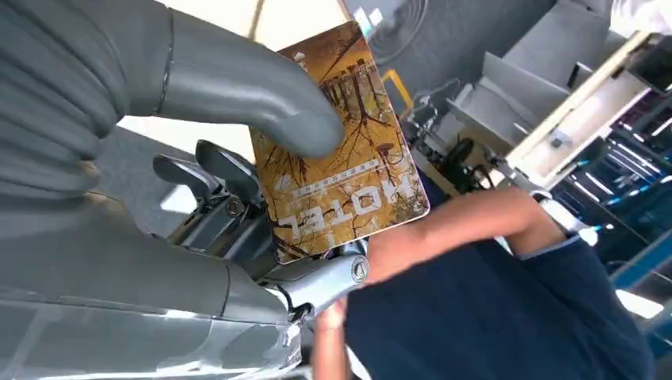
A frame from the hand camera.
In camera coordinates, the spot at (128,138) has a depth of 4 feet.
